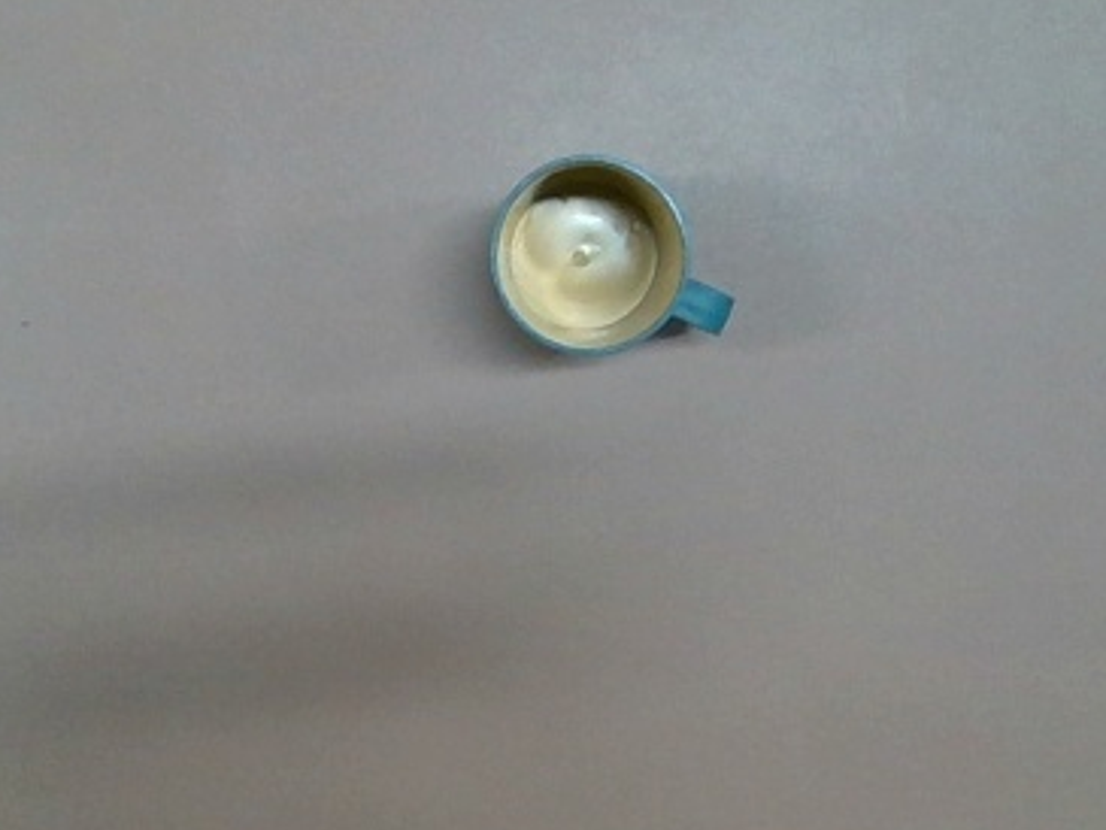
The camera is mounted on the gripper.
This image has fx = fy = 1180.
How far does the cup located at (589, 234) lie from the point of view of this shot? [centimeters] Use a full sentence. The camera sees the cup located at (589, 234) at a depth of 57.3 cm.
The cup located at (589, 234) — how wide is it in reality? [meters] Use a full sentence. Width-wise, the cup located at (589, 234) comes in at 0.090 m.
